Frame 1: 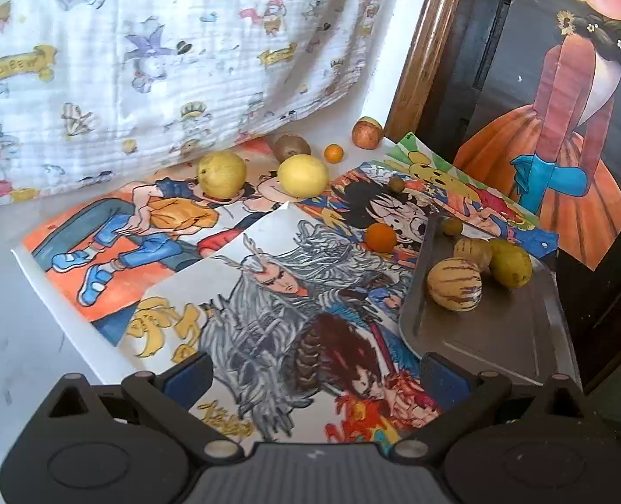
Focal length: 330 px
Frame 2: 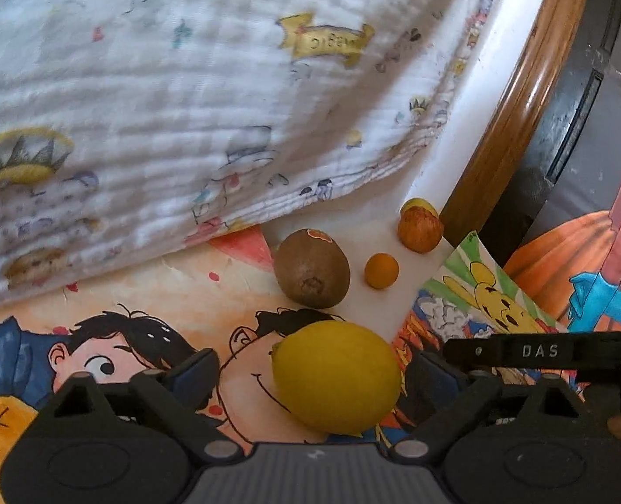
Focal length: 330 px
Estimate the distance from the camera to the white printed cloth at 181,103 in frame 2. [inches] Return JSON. {"answer_in": 4.1}
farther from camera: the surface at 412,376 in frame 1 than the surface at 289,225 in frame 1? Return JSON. {"answer": false}
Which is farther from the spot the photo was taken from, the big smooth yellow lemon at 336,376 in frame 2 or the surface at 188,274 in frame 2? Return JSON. {"answer": "surface at 188,274 in frame 2"}
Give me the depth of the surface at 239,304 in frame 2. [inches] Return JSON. {"answer_in": 7.9}
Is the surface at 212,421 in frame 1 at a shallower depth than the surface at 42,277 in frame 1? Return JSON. {"answer": true}
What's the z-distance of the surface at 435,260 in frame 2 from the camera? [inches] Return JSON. {"answer_in": 17.1}
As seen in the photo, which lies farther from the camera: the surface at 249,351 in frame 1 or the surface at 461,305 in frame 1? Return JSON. {"answer": "surface at 461,305 in frame 1"}
